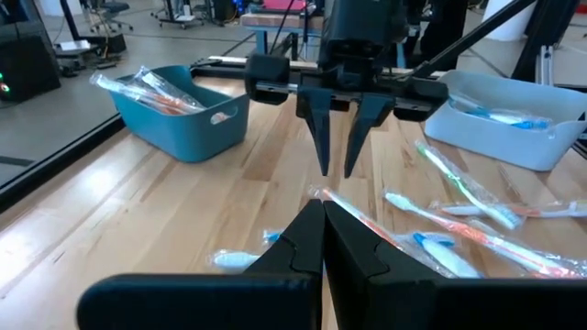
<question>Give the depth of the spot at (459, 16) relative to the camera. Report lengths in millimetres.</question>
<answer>1413 millimetres.</answer>
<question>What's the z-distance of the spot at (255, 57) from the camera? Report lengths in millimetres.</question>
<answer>267 millimetres.</answer>
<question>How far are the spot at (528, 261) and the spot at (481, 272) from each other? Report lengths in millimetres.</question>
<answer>41 millimetres.</answer>
